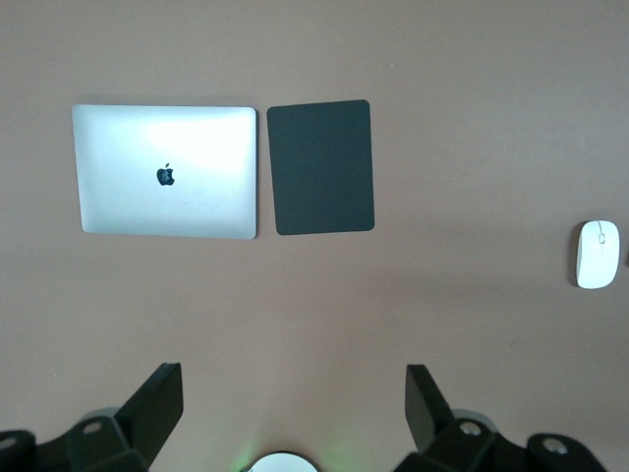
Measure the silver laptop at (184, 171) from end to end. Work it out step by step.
Real size: about 30.8 cm
Opposite edges: (77, 170), (255, 173)
Size in pixels = sqrt((255 - 77)^2 + (173 - 170)^2) = 178 px
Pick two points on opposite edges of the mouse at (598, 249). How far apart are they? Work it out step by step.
Real size: about 11.2 cm
Opposite edges: (596, 288), (600, 220)
Size in pixels = sqrt((600 - 596)^2 + (288 - 220)^2) = 68 px
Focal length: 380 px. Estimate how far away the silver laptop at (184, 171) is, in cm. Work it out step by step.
Distance from the camera = focal length * real size / size in pixels = 380 * 30.8 / 178 = 65.8 cm
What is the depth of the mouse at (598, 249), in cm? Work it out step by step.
Distance from the camera = focal length * real size / size in pixels = 380 * 11.2 / 68 = 62.6 cm
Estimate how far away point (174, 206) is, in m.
0.640
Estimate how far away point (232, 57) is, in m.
0.597
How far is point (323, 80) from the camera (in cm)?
59.6
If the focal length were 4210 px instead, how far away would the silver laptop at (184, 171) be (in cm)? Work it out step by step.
Distance from the camera = focal length * real size / size in pixels = 4210 * 30.8 / 178 = 728.5 cm
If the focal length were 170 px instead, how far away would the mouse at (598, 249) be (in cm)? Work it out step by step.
Distance from the camera = focal length * real size / size in pixels = 170 * 11.2 / 68 = 28.0 cm
